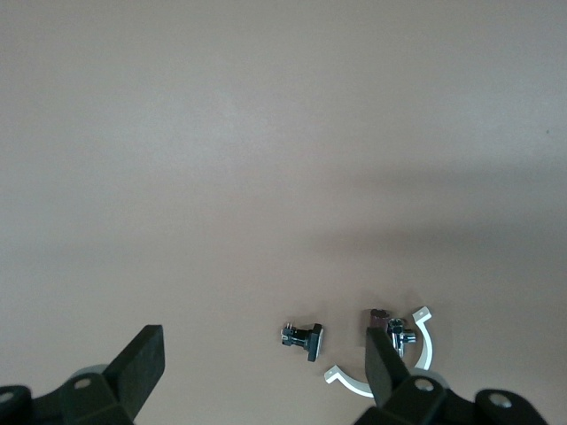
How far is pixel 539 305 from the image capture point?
0.52 meters

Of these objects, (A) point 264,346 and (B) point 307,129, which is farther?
(A) point 264,346

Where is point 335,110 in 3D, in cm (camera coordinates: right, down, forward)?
(7.1, -15.4, 49.9)

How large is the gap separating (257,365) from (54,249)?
398 millimetres

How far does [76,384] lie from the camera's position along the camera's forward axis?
0.337 ft

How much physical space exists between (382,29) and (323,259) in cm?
34.3

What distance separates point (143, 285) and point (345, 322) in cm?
34.2

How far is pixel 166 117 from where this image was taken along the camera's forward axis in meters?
0.52

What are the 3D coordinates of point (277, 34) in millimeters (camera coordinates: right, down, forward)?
(-12, -261, 488)

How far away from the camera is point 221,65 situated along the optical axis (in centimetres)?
50.2

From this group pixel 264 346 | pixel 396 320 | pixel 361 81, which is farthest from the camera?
pixel 264 346

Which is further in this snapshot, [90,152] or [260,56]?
[90,152]

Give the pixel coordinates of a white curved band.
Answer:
[426,351]

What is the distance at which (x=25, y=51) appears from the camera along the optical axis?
1.723 feet

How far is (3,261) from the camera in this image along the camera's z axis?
23.32 inches

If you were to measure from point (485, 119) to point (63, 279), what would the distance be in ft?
2.36

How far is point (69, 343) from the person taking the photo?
0.61m

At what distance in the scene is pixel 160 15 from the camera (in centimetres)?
49.8
